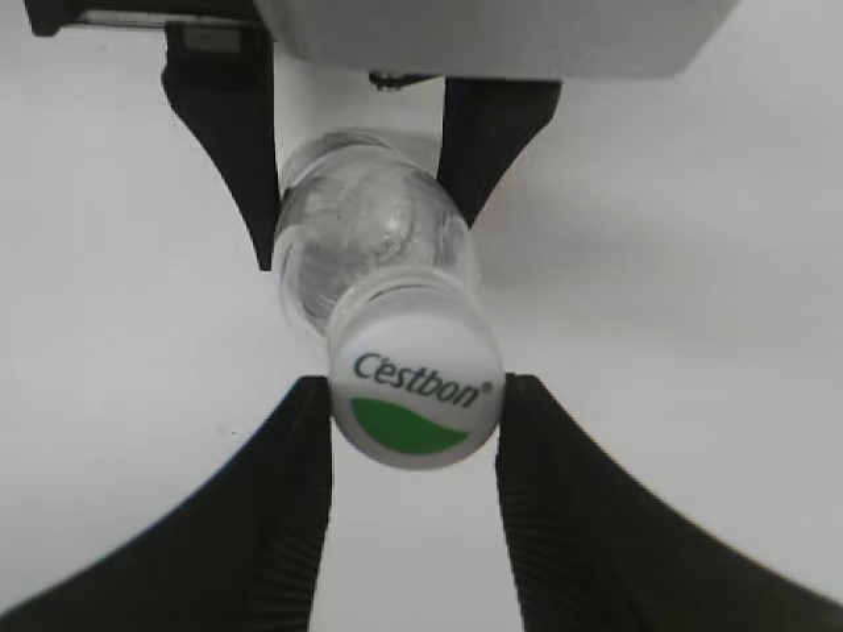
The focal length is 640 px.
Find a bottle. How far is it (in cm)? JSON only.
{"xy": [376, 266], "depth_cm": 13.6}
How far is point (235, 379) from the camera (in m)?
0.293
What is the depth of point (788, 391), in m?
0.352
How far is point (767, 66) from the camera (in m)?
0.294
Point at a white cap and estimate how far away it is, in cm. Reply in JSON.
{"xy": [416, 378], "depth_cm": 11.4}
